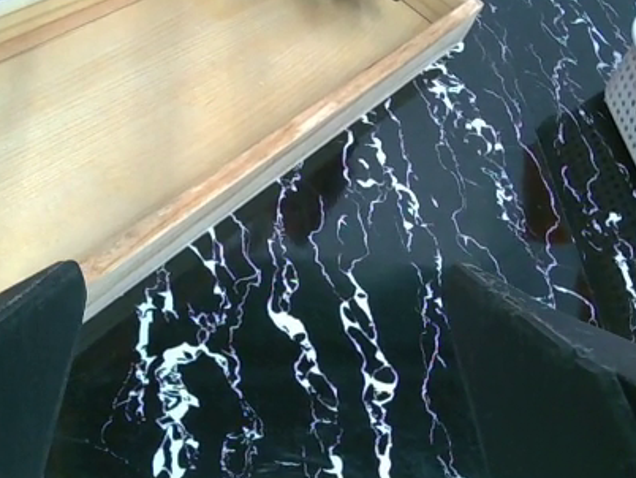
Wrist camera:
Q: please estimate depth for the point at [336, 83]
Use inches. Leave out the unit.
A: 22.5
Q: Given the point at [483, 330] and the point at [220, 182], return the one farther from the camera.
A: point at [220, 182]
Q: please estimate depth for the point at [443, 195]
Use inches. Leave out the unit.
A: 21.6
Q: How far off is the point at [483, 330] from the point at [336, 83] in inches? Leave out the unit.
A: 18.7
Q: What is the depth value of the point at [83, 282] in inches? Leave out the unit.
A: 5.7
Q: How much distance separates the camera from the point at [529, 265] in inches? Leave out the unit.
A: 21.2
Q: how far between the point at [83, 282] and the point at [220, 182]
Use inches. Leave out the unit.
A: 11.3
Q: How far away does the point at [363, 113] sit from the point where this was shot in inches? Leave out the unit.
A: 22.2
